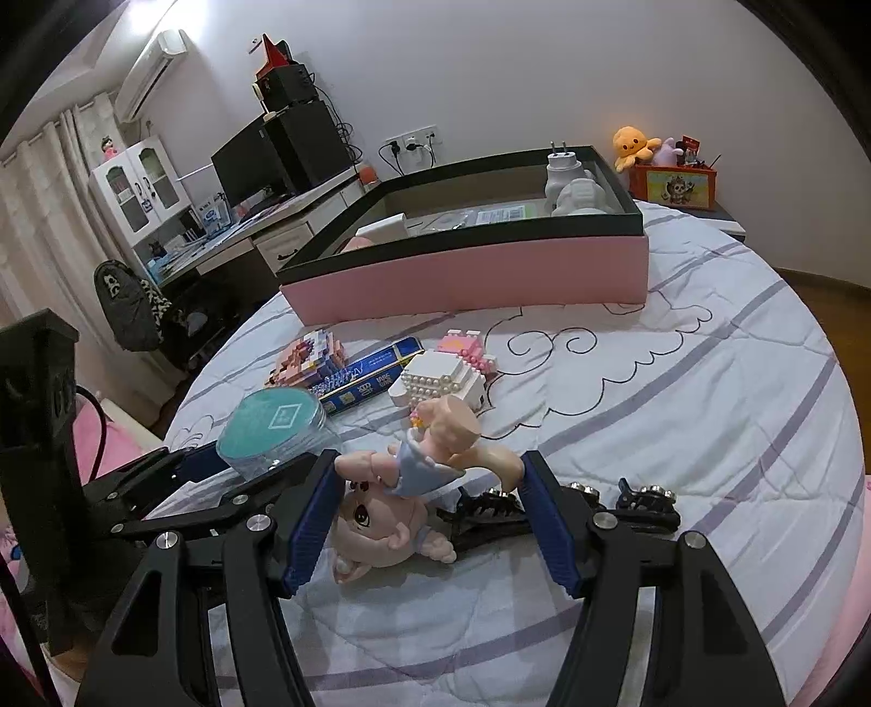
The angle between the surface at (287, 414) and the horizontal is 2 deg.
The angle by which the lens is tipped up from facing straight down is 51 deg.
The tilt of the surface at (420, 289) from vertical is 2 deg.
